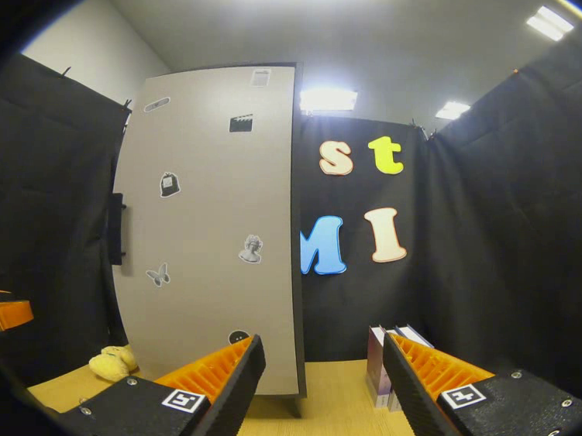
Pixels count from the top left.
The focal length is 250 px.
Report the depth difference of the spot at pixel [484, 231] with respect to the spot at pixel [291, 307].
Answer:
33.3 cm
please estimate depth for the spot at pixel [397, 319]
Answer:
89.3 cm
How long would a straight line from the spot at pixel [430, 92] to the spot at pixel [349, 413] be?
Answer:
324.4 cm
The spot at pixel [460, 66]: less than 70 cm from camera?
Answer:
No
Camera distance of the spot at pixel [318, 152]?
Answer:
119.6 cm
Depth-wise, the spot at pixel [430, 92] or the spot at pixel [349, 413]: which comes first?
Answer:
The spot at pixel [349, 413]
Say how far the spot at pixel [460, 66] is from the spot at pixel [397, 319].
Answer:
276.6 cm
